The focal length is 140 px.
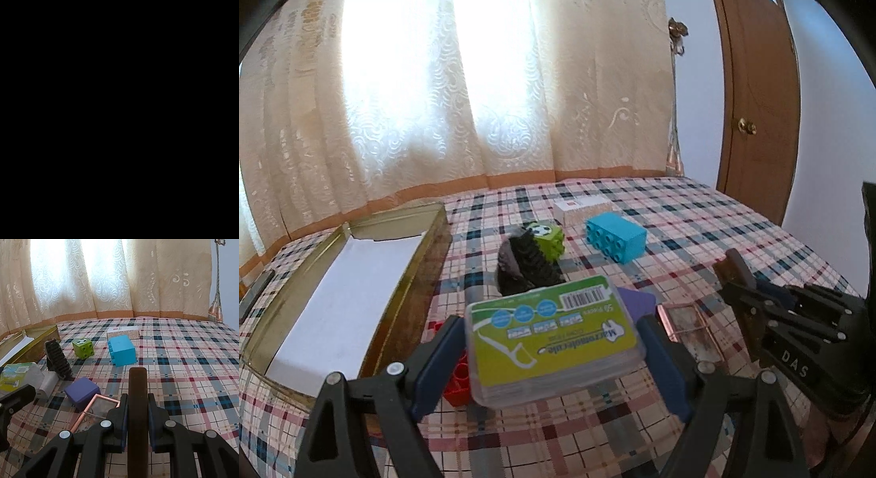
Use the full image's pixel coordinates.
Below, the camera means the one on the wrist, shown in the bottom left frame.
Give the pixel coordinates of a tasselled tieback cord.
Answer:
[217,277]

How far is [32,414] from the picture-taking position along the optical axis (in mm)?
164

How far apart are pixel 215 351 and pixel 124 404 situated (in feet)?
0.92

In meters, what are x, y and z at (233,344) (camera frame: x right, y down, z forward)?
(0.318, -0.043, 0.279)

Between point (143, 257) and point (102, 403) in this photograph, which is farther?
point (143, 257)

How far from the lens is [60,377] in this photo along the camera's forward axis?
223mm

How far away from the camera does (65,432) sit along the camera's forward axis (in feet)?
0.21

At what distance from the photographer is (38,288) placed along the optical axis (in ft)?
1.52

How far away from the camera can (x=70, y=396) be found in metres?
0.17

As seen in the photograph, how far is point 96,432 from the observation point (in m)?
0.07

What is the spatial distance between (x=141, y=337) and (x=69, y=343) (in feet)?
0.66

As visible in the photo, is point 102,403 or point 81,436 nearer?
point 81,436

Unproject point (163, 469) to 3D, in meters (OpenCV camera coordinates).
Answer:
(0.038, 0.106, 0.091)

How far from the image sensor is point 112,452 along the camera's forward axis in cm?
6.1

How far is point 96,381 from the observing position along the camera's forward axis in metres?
0.22

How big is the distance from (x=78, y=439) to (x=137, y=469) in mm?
45

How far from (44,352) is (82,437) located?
0.32m

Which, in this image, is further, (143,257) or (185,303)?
(185,303)
